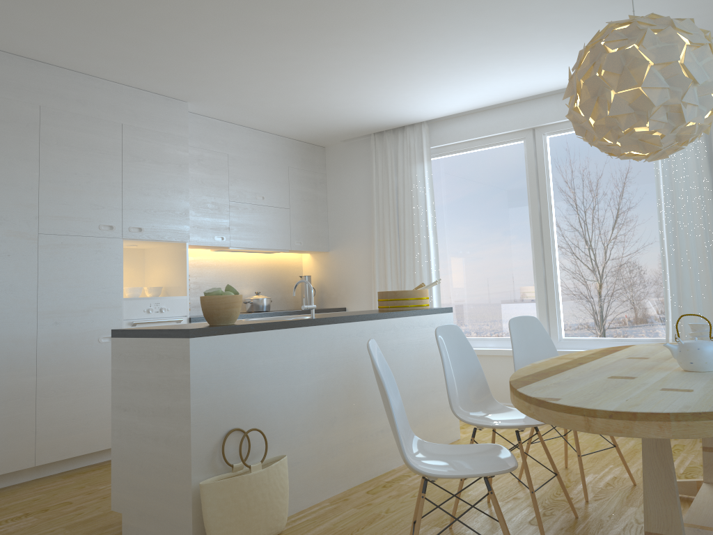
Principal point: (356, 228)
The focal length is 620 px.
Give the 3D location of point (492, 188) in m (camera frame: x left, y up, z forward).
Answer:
(-1.25, 0.37, 5.66)

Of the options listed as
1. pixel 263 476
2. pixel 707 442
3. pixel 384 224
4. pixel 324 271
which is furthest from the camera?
pixel 324 271

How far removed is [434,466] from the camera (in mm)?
2186

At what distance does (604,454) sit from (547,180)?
2348 mm

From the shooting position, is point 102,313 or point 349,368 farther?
point 102,313

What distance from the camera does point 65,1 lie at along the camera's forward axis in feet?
10.9

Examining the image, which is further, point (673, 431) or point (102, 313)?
point (102, 313)

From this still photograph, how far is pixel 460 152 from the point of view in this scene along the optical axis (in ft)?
19.2

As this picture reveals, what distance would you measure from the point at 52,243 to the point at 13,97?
96 centimetres

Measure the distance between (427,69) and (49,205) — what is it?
2.79m

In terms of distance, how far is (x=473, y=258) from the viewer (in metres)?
5.73

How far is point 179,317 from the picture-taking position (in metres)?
4.80

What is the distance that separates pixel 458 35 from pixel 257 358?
7.91 ft

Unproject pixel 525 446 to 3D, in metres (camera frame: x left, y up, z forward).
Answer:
(-1.15, -1.48, 4.18)

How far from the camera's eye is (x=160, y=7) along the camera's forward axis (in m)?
3.43

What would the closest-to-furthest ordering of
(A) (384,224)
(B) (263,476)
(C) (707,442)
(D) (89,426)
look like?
(B) (263,476)
(C) (707,442)
(D) (89,426)
(A) (384,224)

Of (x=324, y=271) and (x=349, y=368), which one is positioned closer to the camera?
(x=349, y=368)

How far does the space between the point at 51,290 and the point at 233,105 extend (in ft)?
6.88

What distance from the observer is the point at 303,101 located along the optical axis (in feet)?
17.0

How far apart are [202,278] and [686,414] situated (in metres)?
4.74

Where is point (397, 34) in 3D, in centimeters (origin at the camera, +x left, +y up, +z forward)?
(-26, 124, 392)

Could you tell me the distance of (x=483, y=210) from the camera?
18.7 ft

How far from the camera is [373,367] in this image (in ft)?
7.00
